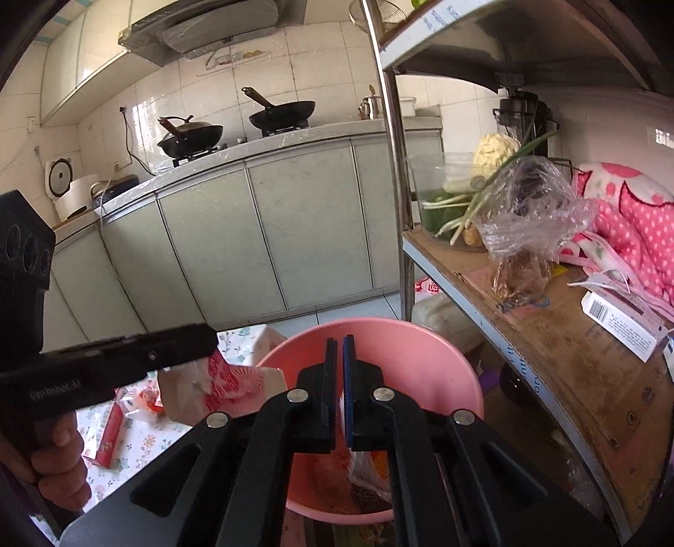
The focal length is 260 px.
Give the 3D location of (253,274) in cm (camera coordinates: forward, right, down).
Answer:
(104.2, -35.0, -1.2)

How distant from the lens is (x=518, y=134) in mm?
355

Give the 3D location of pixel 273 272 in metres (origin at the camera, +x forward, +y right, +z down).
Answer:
(1.054, -0.268, -0.021)

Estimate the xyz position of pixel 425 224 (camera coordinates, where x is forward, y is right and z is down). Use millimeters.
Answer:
(452, 160, -99)

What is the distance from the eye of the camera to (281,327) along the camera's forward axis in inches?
44.82

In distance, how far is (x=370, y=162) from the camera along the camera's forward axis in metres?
0.908

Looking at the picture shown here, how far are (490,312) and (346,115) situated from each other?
1410 millimetres

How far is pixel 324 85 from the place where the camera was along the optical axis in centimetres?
118.3

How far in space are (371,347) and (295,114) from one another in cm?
105.8

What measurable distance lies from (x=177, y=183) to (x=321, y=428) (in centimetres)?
104.2

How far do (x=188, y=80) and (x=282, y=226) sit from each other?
3.863 ft

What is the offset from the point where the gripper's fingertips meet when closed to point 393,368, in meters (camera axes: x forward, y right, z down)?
(0.177, 0.068, 0.077)

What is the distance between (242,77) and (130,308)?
4.523ft

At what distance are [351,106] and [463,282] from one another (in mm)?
1362

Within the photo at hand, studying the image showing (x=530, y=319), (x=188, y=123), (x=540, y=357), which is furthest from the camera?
(x=188, y=123)

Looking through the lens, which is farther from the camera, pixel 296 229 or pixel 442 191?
pixel 296 229

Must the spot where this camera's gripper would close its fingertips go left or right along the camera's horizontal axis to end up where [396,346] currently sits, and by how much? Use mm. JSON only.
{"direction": "right", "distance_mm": 67}

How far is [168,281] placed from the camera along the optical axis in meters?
0.977

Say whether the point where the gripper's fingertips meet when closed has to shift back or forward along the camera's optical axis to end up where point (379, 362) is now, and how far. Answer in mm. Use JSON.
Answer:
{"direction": "forward", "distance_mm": 181}

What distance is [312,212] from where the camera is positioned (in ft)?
3.165

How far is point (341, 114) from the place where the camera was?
128.0cm

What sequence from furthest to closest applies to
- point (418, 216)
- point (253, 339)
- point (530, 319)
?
point (418, 216) → point (253, 339) → point (530, 319)

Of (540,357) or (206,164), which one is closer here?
(540,357)

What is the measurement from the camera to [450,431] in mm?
63

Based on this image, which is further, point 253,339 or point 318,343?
point 253,339

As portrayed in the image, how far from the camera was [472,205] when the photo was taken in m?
0.352

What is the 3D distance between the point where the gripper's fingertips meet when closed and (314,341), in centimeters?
17.3
